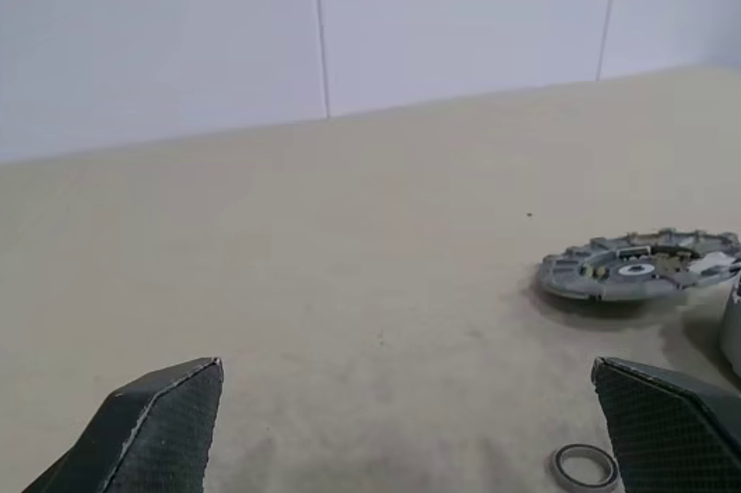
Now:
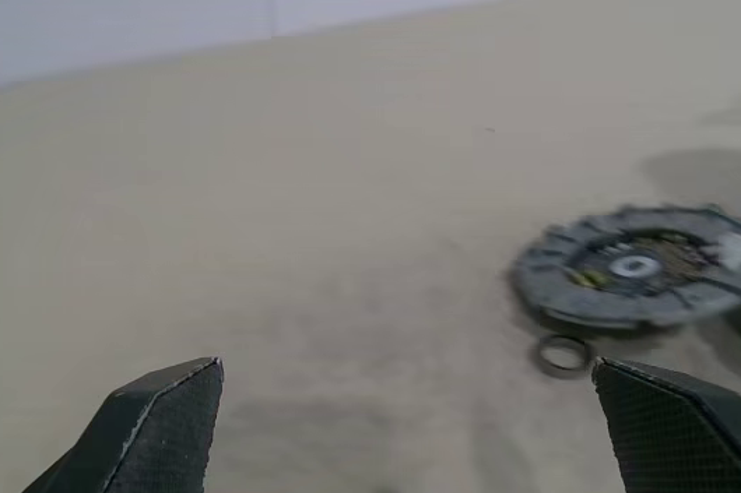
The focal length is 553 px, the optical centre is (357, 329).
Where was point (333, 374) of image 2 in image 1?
[336, 468]
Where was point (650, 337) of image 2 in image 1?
hidden
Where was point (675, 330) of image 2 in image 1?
hidden
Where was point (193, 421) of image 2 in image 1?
on the gripper
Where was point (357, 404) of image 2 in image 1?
out of view
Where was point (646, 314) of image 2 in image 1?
hidden
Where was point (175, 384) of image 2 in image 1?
on the gripper
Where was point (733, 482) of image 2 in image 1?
on the gripper
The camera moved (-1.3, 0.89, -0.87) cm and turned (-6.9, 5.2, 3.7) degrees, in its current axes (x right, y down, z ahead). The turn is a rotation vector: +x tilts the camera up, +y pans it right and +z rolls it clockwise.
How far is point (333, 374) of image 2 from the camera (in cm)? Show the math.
In image 1: (336, 468)
Lens distortion: small
Corrected for the turn = (336, 468) rotated by (6.9, -5.2, -3.7) degrees = (293, 402)
Shift in x = 293 − 333 = -40 px
Pixels from centre = 293 − 357 = -64 px
Depth = (focal length × move right − pixels from centre × move ahead) / shift = (553 × (-1.3) − (-64) × (-0.87)) / (-40) = (-718.9 − 55.68) / (-40) = -774.58 / (-40) = 19.4 cm
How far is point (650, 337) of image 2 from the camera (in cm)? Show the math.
In image 1: hidden, so can't triangulate
Estimated depth ≈ 19.9 cm
